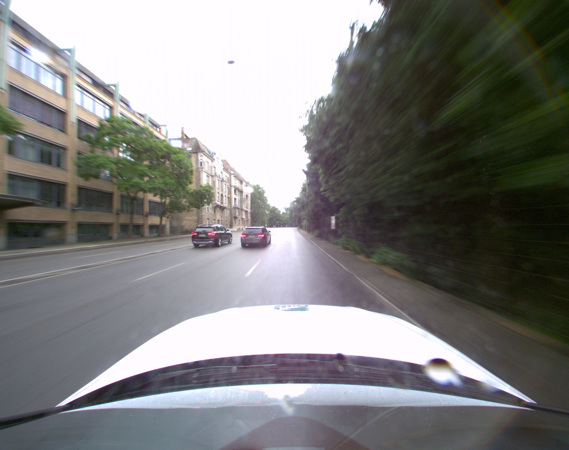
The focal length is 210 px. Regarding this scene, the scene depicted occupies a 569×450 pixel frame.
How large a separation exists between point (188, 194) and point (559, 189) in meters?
37.3

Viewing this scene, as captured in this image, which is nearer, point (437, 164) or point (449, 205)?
point (437, 164)

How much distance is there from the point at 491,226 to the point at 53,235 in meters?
34.8

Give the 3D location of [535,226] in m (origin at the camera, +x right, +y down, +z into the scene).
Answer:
(3.48, 0.04, 3.00)

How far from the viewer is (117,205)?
30.2m

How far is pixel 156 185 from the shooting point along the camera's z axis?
80.2ft

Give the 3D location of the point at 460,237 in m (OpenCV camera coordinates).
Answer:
(3.68, 0.29, 4.57)

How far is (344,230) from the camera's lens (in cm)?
1181

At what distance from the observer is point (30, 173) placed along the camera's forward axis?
20468mm

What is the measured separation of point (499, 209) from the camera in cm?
342

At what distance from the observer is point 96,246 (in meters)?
18.7

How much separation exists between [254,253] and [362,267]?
6.52 metres

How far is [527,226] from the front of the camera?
3.08 metres

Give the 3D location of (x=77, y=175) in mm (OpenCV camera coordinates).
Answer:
(-24662, -5517, 24857)

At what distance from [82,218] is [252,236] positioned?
25.3 meters

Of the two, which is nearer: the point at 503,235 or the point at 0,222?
the point at 503,235

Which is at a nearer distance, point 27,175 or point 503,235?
point 503,235

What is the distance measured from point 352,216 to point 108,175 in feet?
99.5

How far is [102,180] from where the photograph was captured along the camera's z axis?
28.2 meters

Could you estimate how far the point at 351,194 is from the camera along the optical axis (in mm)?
6661

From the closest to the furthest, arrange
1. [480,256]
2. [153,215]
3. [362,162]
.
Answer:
1. [480,256]
2. [362,162]
3. [153,215]

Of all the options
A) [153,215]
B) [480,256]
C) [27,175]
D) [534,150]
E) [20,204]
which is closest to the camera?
[534,150]

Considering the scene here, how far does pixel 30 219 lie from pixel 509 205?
3275 cm
